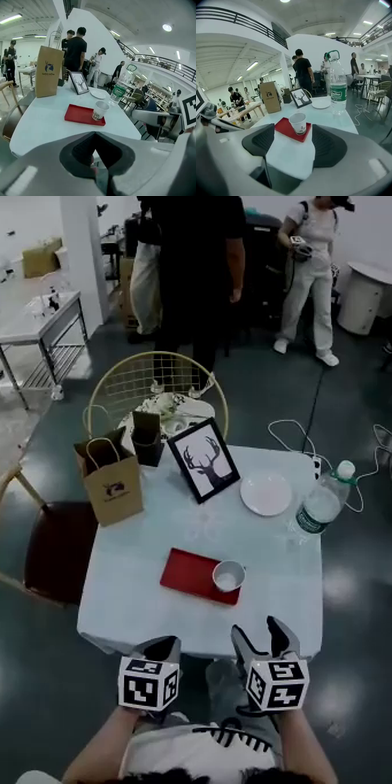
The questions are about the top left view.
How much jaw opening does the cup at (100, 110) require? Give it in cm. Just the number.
5.7
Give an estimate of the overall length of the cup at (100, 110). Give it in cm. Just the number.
9.9
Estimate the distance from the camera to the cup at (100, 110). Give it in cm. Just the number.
26.2
